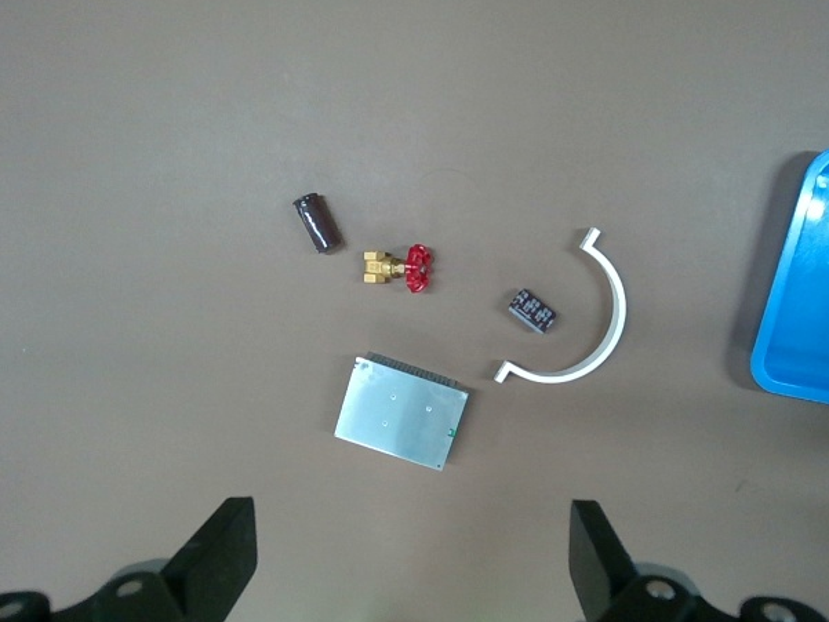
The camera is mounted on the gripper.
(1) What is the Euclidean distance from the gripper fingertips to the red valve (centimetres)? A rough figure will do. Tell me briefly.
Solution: From the fingertips, the distance to the red valve comes to 42 centimetres.
